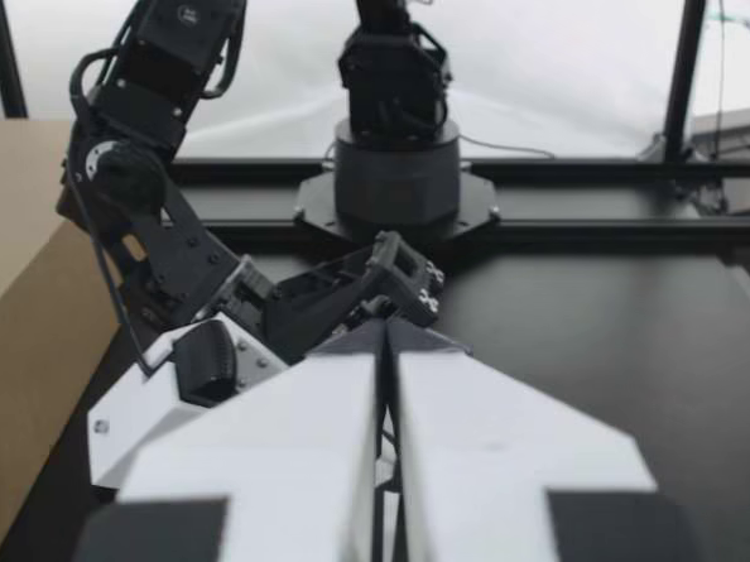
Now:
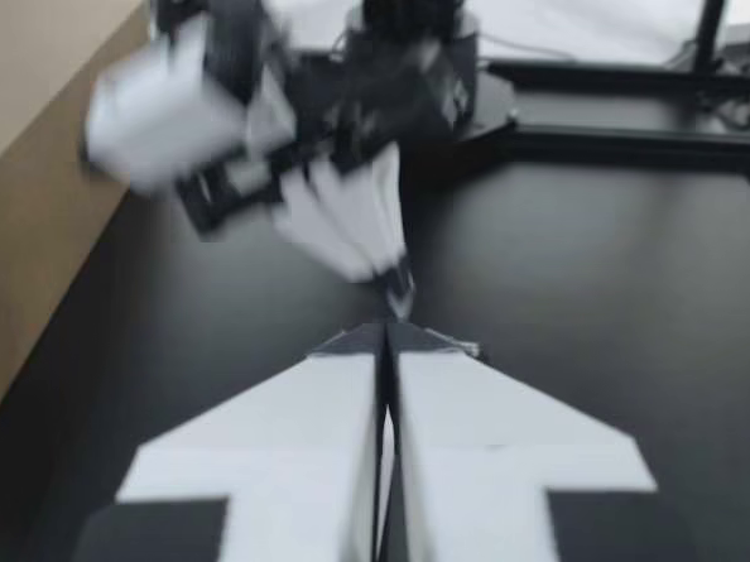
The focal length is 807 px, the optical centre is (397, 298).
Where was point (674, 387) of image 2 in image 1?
[664, 460]
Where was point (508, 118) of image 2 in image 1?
[490, 214]
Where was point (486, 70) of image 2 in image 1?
[468, 170]
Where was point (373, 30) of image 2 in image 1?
[361, 141]
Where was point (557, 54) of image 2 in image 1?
[536, 153]
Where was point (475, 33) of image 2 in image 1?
[456, 138]
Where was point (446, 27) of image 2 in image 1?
[429, 135]
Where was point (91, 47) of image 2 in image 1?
hidden
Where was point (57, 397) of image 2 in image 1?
[72, 501]
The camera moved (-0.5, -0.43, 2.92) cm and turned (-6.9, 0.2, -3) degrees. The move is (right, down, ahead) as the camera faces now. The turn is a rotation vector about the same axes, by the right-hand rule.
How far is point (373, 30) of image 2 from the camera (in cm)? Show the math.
Same point in image 1: (361, 141)
Lens distortion: small
Without the rotation = (361, 141) rotated by (6.9, -0.2, 3) degrees = (368, 35)
Shift in x = 368 - 373 = -5 px, too small to triangulate
Depth: about 68.3 cm
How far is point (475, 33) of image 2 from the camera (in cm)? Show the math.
Same point in image 1: (456, 138)
Lens distortion: small
Without the rotation = (456, 138) rotated by (6.9, -0.2, 3) degrees = (466, 38)
Shift in x = 466 - 475 = -9 px, too small to triangulate
Depth: about 68.6 cm
